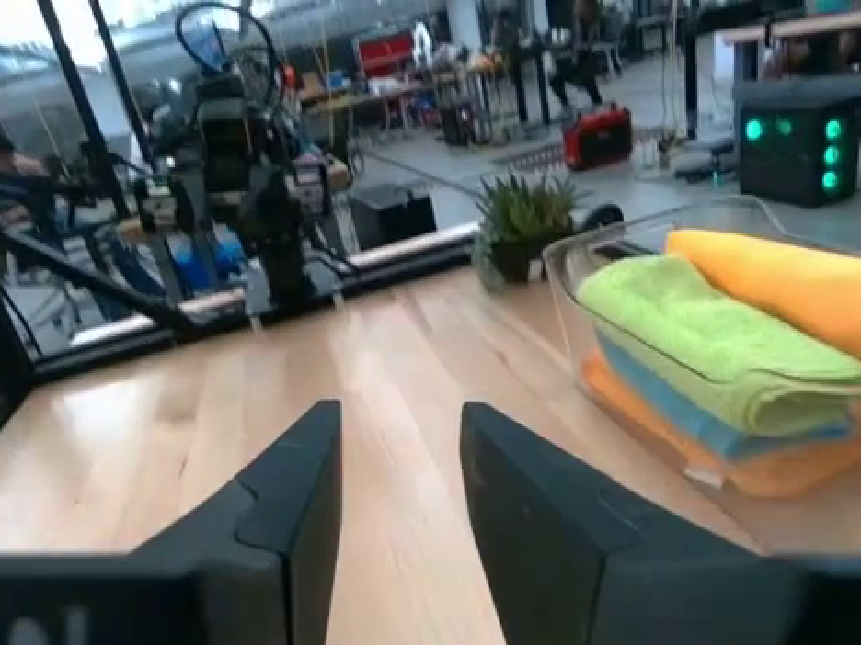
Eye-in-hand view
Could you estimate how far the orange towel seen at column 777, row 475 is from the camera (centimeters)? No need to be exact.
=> The depth is 31 centimeters.
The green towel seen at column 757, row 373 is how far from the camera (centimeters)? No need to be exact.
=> I'd say 28 centimeters.
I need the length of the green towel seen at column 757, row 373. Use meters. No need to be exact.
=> It's 0.18 meters long.
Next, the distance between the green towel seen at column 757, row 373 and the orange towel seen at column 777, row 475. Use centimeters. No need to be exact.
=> 7 centimeters or so.
